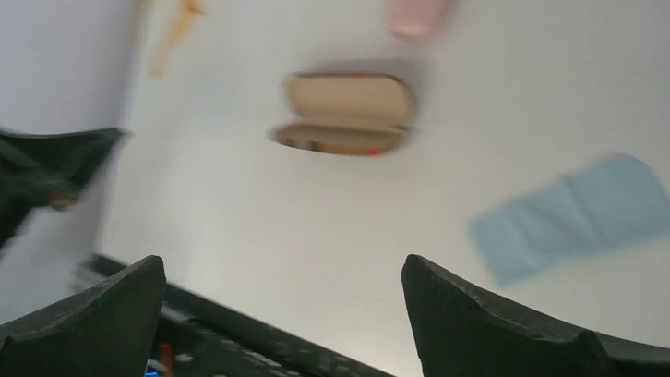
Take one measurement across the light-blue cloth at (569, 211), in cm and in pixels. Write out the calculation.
True span ≈ 6.5 cm
Opposite edges: (559, 180), (584, 257)
Span in pixels = sqrt((584 - 559)^2 + (257 - 180)^2) = 81 px
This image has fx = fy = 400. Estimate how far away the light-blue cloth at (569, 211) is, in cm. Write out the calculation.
Distance from the camera = focal length * true span / span in pixels = 400 * 6.5 / 81 = 32.1 cm
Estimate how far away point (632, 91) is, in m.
0.31
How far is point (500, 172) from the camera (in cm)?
35.7
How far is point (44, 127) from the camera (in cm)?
72.9
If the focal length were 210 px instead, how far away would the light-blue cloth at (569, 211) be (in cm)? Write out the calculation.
Distance from the camera = focal length * true span / span in pixels = 210 * 6.5 / 81 = 16.9 cm
